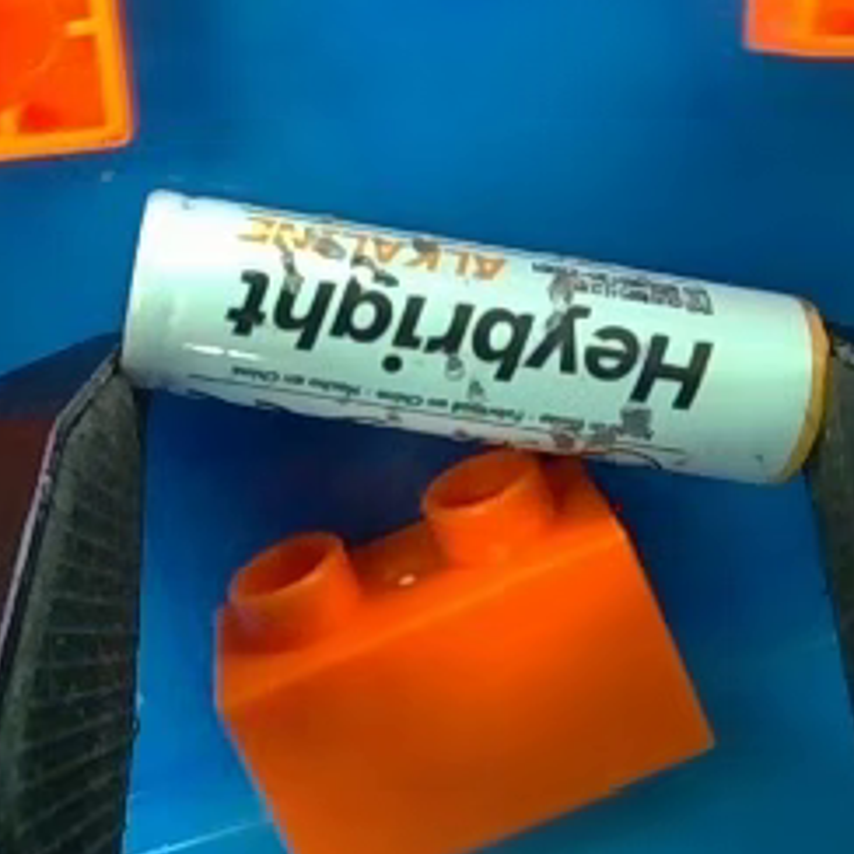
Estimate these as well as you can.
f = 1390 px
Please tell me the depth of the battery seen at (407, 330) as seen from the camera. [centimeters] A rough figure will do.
Around 9 cm
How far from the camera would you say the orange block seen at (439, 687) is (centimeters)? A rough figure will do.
Around 10 cm
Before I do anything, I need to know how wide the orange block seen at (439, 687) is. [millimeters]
Around 31 mm
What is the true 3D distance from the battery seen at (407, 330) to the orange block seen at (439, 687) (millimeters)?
Around 26 mm
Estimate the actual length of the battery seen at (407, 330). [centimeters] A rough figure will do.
Around 5 cm
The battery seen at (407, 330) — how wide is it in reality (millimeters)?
Around 13 mm
